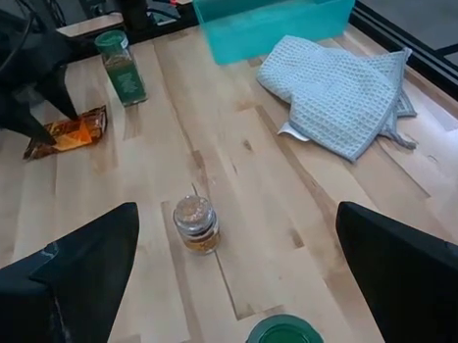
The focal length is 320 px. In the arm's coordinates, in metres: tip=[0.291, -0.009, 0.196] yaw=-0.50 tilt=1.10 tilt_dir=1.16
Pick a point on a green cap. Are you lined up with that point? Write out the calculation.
Green cap: at (282, 328)
Going straight down, the gripper lands at: (266, 314)
Error right in the image ≈ 0.008 m
Error up in the image ≈ -0.009 m
Image right, in the arm's axes = (cos(yaw), sin(yaw)) = (cos(-0.50), sin(-0.50)) = (0.878, -0.479)
Image up, in the arm's axes = (-sin(yaw), cos(yaw)) = (0.479, 0.878)
Move = error right * image right + error up * image up = 0.008 * (0.878, -0.479) + (-0.009) * (0.479, 0.878) = (0.003, -0.012) m
Target = tip + move = (0.291, -0.009) + (0.003, -0.012) = (0.294, -0.021) m
Length of the move = sqrt(0.003^2 + (-0.012)^2) = 0.012 m
Lined up (within 0.02 m)? 0.012 < 0.02, so yes
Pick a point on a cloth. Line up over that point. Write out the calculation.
Cloth: at (339, 87)
Going straight down, the gripper lands at: (266, 314)
Error right in the image ≈ 0.124 m
Error up in the image ≈ 0.303 m
Image right, in the arm's axes = (cos(yaw), sin(yaw)) = (cos(-0.50), sin(-0.50)) = (0.878, -0.479)
Image up, in the arm's axes = (-sin(yaw), cos(yaw)) = (0.479, 0.878)
Move = error right * image right + error up * image up = 0.124 * (0.878, -0.479) + 0.303 * (0.479, 0.878) = (0.254, 0.207) m
Target = tip + move = (0.291, -0.009) + (0.254, 0.207) = (0.545, 0.198) m
Length of the move = sqrt(0.254^2 + 0.207^2) = 0.328 m
Lined up before the move (within 0.02 m)? 0.328 >= 0.02, so no
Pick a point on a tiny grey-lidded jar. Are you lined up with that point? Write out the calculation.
Tiny grey-lidded jar: at (195, 220)
Going straight down, the gripper lands at: (266, 314)
Error right in the image ≈ -0.058 m
Error up in the image ≈ 0.099 m
Image right, in the arm's axes = (cos(yaw), sin(yaw)) = (cos(-0.50), sin(-0.50)) = (0.878, -0.479)
Image up, in the arm's axes = (-sin(yaw), cos(yaw)) = (0.479, 0.878)
Move = error right * image right + error up * image up = -0.058 * (0.878, -0.479) + 0.099 * (0.479, 0.878) = (-0.004, 0.115) m
Target = tip + move = (0.291, -0.009) + (-0.004, 0.115) = (0.287, 0.106) m
Length of the move = sqrt((-0.004)^2 + 0.115^2) = 0.115 m
Lined up (within 0.02 m)? 0.115 >= 0.02, so no
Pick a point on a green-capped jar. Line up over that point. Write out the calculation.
Green-capped jar: at (111, 42)
Going straight down, the gripper lands at: (266, 314)
Error right in the image ≈ -0.178 m
Error up in the image ≈ 0.366 m
Image right, in the arm's axes = (cos(yaw), sin(yaw)) = (cos(-0.50), sin(-0.50)) = (0.878, -0.479)
Image up, in the arm's axes = (-sin(yaw), cos(yaw)) = (0.479, 0.878)
Move = error right * image right + error up * image up = -0.178 * (0.878, -0.479) + 0.366 * (0.479, 0.878) = (0.019, 0.407) m
Target = tip + move = (0.291, -0.009) + (0.019, 0.407) = (0.310, 0.398) m
Length of the move = sqrt(0.019^2 + 0.407^2) = 0.407 m
Lined up before the move (within 0.02 m)? 0.407 >= 0.02, so no
